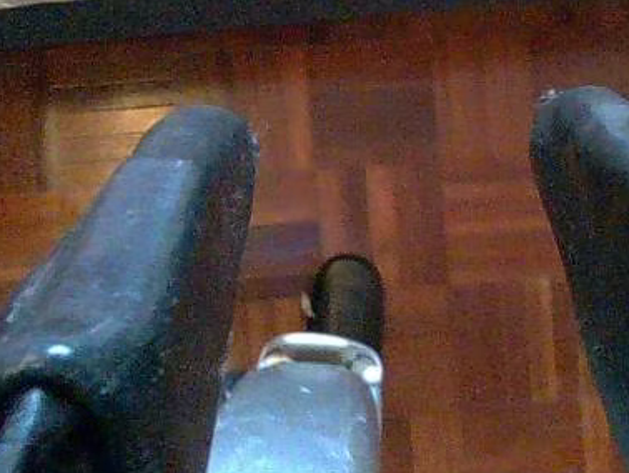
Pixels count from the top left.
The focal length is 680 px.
Which is further into the scene, point (x=589, y=252) or point (x=466, y=104)?
point (x=466, y=104)

Does point (x=558, y=207) lie farther from the camera than point (x=230, y=70)?
No

Which is at less depth: point (x=163, y=255) or point (x=287, y=80)?
point (x=163, y=255)

Could you estimate how far point (x=381, y=292) is from the camera? Give it in cm.
68.3

